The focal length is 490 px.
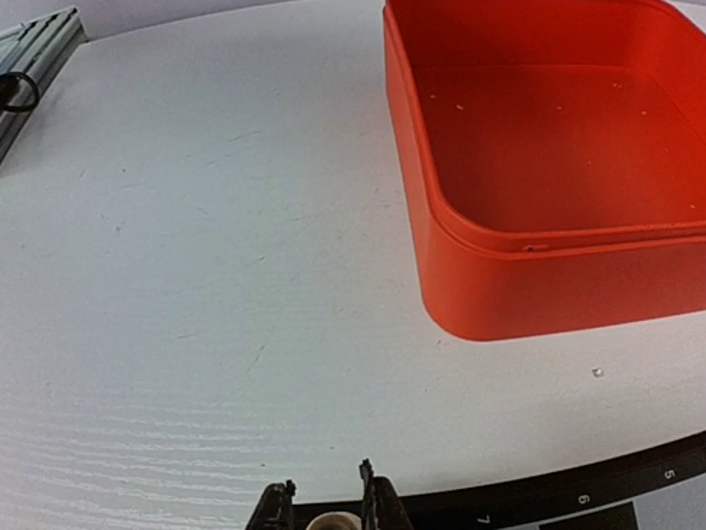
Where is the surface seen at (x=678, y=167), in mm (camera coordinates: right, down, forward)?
(176, -51, 218)

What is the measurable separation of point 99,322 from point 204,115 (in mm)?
145

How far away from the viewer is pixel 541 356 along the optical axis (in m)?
0.17

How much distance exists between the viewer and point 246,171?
0.24 m

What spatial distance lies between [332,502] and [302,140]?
0.590 feet

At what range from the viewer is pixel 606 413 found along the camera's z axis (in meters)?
0.15

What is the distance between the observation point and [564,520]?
120 millimetres

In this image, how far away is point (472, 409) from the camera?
0.16 m

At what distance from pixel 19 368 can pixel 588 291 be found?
233 millimetres

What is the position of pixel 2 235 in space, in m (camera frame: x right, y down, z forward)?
(-0.204, -0.016, 0.231)

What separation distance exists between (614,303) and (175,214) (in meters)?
0.20

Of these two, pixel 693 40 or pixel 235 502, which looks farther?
pixel 693 40

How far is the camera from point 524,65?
280 millimetres

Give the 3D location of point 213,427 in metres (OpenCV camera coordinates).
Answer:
(-0.049, 0.058, 0.162)

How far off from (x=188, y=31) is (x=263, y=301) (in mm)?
280

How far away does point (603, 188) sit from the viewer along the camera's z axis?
0.21 m

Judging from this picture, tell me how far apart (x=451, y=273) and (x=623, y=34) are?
234 millimetres

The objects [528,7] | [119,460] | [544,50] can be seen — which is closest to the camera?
[119,460]

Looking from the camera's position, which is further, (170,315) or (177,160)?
(177,160)

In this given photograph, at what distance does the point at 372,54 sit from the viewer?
30.1 cm

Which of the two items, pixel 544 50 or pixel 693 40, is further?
pixel 544 50

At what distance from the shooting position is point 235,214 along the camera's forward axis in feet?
0.73

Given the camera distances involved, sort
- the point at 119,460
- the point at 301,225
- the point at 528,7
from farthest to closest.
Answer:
the point at 528,7 > the point at 301,225 > the point at 119,460
